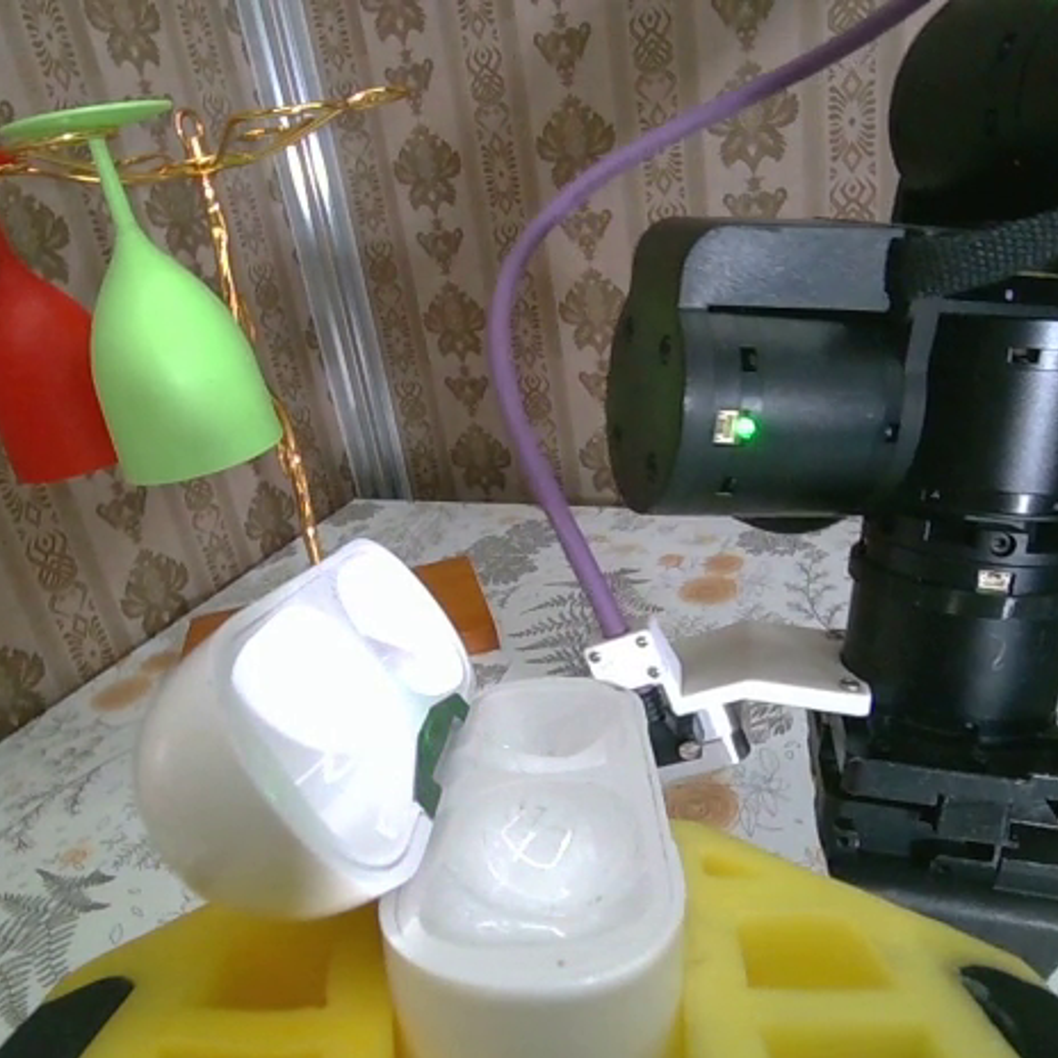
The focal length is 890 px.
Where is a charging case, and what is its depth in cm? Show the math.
Pixel: (532, 892)
Endpoints: (229, 622), (670, 1029)
Size in pixels = sqrt((670 - 229)**2 + (1029 - 622)**2) = 600 px
Real size ~ 4.2 cm
Depth = focal length * real size / size in pixels = 890 * 4.2 / 600 = 6.2 cm
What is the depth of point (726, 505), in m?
0.20
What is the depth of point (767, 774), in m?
0.44
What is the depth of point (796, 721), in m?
0.47
